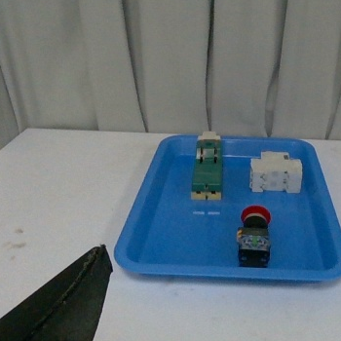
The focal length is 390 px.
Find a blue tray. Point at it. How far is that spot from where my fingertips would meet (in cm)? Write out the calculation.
Where the fingertips would meet: pixel (260, 250), depth ~ 10.2 cm
Blue tray: pixel (170, 241), depth ~ 48.9 cm
Forward = object depth - fingertip depth = 48.9 - 10.2 = 38.7 cm
Right of the fingertips ~ -8.0 cm
Down from the fingertips ~ 7.0 cm
Total distance = sqrt(forward**2 + right**2 + down**2) = sqrt(38.7**2 + (-8.0)**2 + 7.0**2) = 40.1 cm
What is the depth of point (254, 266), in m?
0.441
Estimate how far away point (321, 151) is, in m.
0.711
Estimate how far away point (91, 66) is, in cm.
67.7
